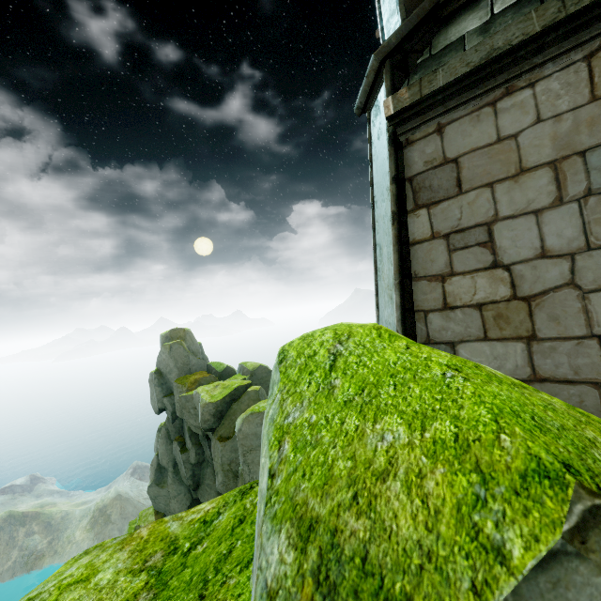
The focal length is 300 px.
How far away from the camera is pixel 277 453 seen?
3.68ft

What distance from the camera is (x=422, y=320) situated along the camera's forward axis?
3.19 metres

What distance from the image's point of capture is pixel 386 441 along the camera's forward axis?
96cm

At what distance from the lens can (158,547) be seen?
5.86ft

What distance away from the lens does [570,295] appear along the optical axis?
2.39m

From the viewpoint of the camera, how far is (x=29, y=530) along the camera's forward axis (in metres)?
45.2

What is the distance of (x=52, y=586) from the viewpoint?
1645 mm

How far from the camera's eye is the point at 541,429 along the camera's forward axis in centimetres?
83

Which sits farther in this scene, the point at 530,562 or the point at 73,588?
the point at 73,588

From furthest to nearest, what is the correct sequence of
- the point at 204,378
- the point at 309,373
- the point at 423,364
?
1. the point at 204,378
2. the point at 309,373
3. the point at 423,364

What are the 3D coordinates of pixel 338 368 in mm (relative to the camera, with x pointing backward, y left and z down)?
(-1404, -178, 318)

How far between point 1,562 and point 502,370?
2692 inches

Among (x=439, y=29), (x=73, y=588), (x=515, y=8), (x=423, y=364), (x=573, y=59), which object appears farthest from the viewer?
(x=439, y=29)

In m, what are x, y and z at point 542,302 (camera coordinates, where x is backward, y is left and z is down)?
(-2.52, -2.03, 0.02)

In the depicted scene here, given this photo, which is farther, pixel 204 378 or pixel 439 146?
pixel 204 378

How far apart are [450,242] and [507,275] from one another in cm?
59

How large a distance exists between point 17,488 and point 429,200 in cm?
8615

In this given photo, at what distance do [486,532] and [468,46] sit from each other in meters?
3.92

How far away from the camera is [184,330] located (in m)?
24.1

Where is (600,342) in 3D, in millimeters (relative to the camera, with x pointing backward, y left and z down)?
(-2297, -2293, 319)

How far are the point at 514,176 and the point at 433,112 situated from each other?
3.41 feet

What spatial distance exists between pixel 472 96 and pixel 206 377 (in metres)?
21.4

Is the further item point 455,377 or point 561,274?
point 561,274
